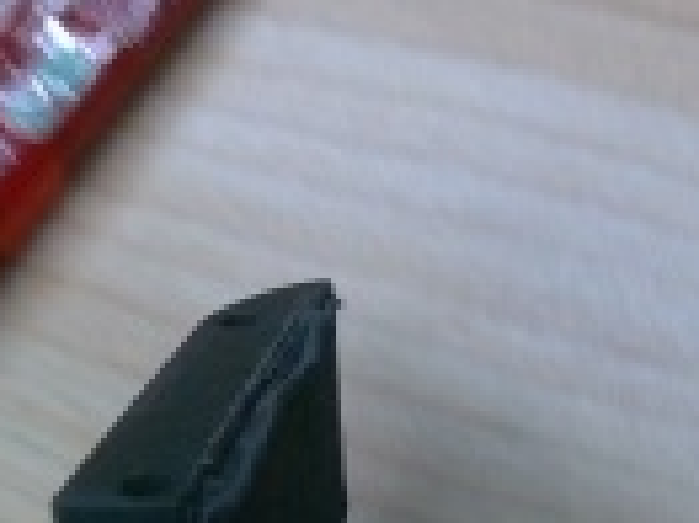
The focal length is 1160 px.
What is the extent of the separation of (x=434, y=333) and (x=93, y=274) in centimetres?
3.7

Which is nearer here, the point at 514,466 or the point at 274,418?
the point at 274,418

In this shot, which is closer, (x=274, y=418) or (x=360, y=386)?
(x=274, y=418)

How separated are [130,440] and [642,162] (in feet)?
0.234

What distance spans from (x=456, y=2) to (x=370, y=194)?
0.091 feet

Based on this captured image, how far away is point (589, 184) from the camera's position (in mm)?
124

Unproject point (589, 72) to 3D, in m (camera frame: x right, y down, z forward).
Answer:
(0.028, -0.022, 0.131)

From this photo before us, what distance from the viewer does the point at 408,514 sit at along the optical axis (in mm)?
111

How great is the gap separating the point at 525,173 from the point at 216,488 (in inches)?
2.65

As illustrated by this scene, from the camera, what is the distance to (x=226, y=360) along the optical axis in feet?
0.270

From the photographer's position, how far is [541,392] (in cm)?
11.4

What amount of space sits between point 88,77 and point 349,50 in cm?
2.9

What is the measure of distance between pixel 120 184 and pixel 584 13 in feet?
0.184

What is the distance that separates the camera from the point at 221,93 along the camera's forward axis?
13.9cm

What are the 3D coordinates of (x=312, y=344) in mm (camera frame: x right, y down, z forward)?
(-2, 6, 86)

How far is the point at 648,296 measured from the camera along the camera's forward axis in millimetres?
116

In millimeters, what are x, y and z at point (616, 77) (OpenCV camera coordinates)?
(31, -21, 130)

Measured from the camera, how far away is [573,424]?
11.1 cm

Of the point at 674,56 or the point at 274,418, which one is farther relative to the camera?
the point at 674,56

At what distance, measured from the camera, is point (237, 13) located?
144 mm

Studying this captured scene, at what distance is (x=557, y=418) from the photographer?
11.2 cm
